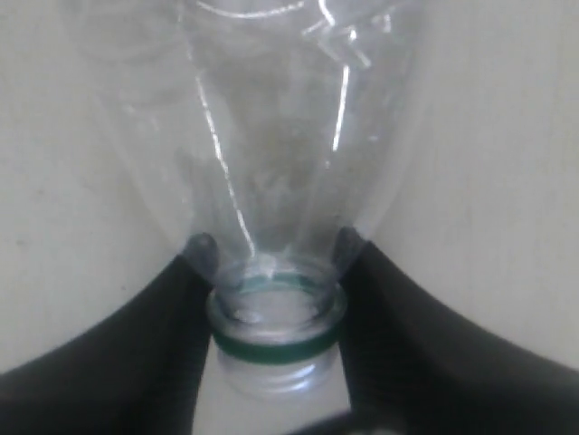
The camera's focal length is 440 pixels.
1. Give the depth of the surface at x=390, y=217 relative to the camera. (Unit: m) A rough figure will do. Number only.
0.13
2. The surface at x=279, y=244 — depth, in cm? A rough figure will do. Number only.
13
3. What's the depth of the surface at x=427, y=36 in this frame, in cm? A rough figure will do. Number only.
12
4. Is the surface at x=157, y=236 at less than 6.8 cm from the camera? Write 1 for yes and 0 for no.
0
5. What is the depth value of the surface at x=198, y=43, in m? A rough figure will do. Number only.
0.12
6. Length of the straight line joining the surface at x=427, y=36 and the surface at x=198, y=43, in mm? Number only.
60
